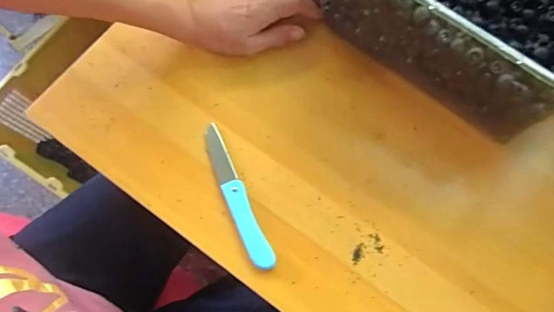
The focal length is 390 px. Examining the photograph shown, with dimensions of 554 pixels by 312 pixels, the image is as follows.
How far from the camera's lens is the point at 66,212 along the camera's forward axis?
20.68 inches

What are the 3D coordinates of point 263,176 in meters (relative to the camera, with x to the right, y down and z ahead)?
(-0.013, 0.023, 0.419)

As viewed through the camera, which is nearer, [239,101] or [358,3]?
[358,3]

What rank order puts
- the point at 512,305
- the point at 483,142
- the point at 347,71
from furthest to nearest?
the point at 347,71
the point at 483,142
the point at 512,305

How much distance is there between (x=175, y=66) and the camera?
0.48 metres

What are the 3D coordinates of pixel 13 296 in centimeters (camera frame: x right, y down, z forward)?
(-15.7, 8.5, 24.8)

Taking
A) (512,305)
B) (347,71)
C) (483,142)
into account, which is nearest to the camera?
(512,305)

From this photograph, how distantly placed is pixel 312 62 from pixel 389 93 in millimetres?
98

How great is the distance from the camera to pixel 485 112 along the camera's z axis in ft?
1.22

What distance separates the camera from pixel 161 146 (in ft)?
1.46

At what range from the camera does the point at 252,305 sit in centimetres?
48.8

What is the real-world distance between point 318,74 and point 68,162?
74.9cm

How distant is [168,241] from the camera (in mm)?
529

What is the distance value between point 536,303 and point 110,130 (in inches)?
18.86

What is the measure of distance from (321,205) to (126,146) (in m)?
0.22

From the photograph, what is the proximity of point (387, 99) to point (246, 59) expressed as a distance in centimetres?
16.9

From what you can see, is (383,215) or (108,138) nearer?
(383,215)

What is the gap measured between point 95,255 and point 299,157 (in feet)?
0.97

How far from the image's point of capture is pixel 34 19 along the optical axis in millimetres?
1174

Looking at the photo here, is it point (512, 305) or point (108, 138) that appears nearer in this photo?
point (512, 305)

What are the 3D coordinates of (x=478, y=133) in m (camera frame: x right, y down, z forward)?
(0.223, -0.025, 0.410)

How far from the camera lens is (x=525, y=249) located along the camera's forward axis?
1.174ft

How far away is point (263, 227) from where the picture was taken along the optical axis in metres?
0.40
